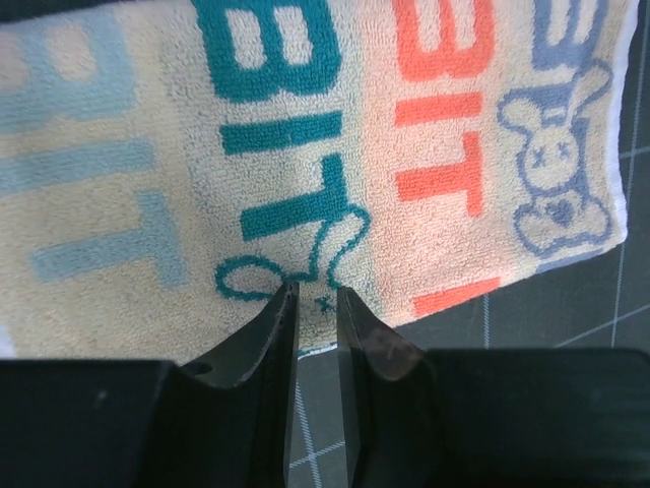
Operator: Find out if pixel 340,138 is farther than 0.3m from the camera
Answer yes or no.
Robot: no
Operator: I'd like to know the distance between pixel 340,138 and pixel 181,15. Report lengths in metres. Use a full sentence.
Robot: The distance from pixel 340,138 to pixel 181,15 is 0.059m.
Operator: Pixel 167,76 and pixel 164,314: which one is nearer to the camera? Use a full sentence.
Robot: Between pixel 167,76 and pixel 164,314, the one closer to the camera is pixel 167,76.
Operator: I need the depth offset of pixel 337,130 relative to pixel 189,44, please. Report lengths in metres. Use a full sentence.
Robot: Pixel 337,130 is more remote from the camera than pixel 189,44 by 0.025m.
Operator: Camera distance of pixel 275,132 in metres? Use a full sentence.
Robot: Pixel 275,132 sits 0.127m from the camera.
